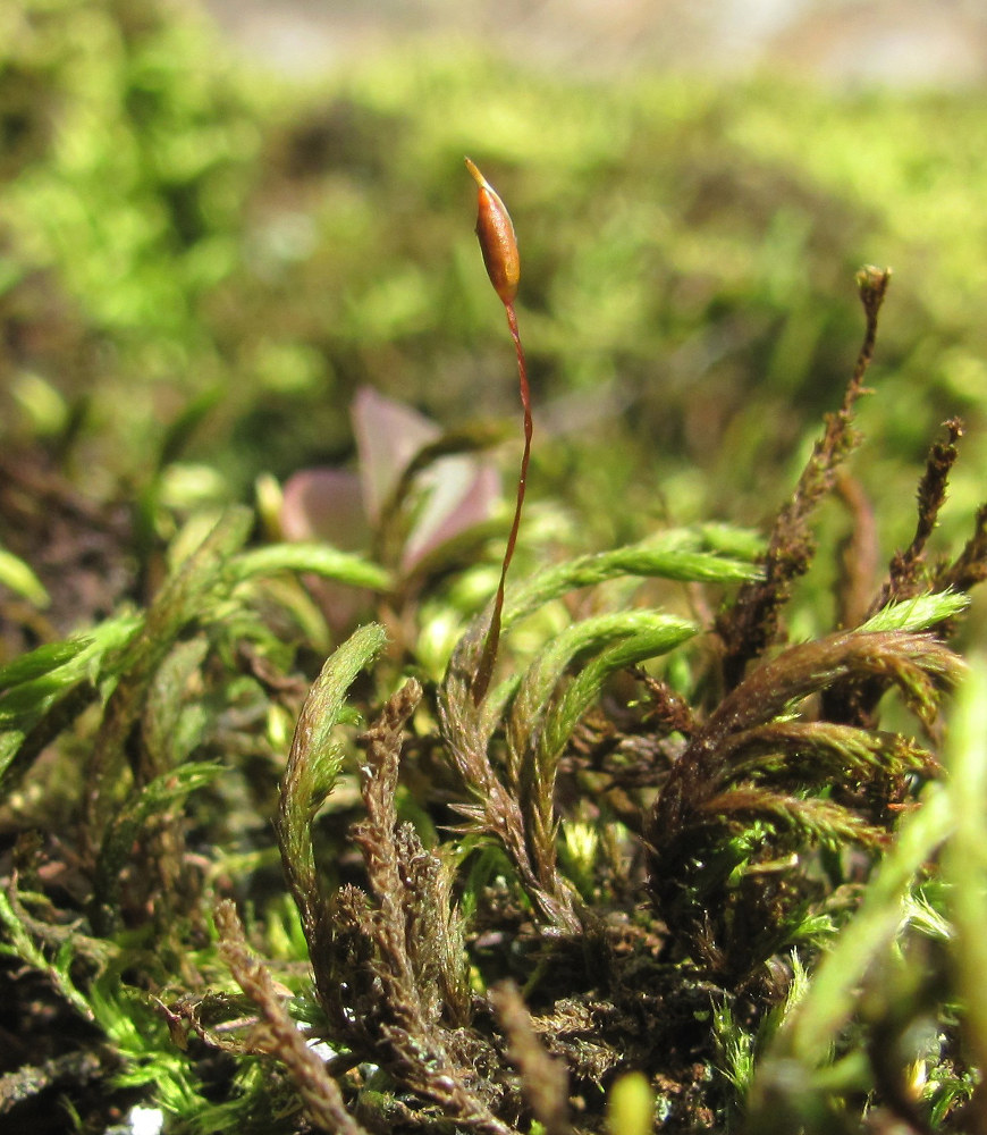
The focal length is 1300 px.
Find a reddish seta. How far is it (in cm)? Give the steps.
Pixel: (507, 289)
Endpoints: (471, 162), (484, 694)
Apparent size = √((484 − 471)² + (694 − 162)²) = 532 px
True size ≈ 1.2 cm
Depth = focal length × true size / apparent size = 1300 × 1.2 / 532 = 2.9 cm
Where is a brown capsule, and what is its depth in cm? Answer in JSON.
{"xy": [496, 238], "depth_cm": 2.8}
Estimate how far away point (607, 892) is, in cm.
3.1
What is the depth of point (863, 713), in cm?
3.1
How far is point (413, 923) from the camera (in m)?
0.027
